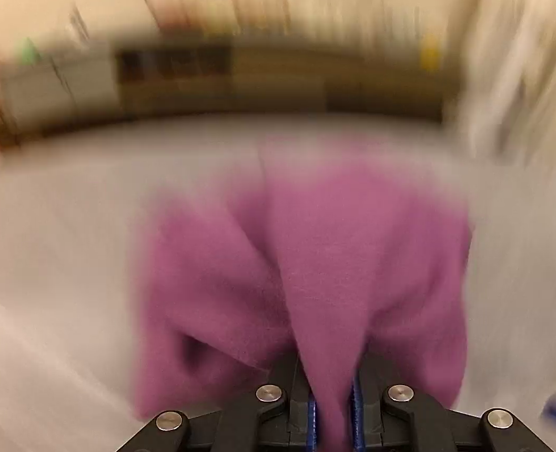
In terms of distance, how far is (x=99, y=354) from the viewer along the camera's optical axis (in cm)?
21.6

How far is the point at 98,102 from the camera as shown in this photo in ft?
4.107

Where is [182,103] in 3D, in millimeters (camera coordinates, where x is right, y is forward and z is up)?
(-459, 1395, 564)

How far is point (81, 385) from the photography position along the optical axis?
19.5 centimetres

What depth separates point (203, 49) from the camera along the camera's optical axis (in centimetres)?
130.8

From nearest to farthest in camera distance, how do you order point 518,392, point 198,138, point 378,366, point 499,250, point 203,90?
point 378,366
point 518,392
point 499,250
point 198,138
point 203,90

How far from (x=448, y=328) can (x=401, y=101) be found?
165.7 cm

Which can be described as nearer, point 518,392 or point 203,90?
point 518,392

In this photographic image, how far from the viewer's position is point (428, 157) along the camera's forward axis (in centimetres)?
47.6

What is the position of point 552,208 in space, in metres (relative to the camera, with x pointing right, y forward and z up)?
(0.463, 0.408, 0.039)

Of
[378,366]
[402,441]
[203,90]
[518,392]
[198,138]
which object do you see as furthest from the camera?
[203,90]

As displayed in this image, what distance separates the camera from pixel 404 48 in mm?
1436

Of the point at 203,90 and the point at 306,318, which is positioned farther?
the point at 203,90

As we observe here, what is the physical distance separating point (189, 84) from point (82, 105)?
519 mm

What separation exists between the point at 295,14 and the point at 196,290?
162.8 centimetres

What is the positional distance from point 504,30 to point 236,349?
1827 mm

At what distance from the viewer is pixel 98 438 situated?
0.167 m

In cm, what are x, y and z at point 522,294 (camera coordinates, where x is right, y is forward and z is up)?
(26.3, 27.3, -7.3)

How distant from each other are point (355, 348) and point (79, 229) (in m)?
0.340

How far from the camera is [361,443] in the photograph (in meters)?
0.060

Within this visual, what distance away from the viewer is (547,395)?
0.600 ft

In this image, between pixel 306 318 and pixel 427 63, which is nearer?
pixel 306 318

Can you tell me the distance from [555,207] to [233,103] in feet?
4.395
